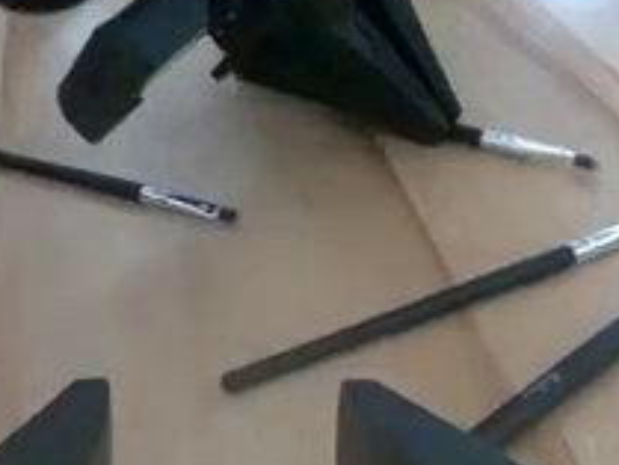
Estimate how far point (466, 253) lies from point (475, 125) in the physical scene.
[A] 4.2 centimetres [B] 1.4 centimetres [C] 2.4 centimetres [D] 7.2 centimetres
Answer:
[D]
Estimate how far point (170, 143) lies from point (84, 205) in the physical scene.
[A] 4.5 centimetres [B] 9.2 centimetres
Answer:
[A]
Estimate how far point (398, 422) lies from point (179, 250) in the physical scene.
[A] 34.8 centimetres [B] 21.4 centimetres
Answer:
[B]
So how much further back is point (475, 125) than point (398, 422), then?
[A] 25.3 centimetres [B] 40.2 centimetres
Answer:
[A]
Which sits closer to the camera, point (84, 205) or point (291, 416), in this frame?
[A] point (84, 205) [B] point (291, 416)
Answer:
[B]
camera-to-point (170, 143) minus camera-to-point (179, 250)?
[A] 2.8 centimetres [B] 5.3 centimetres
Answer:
[B]
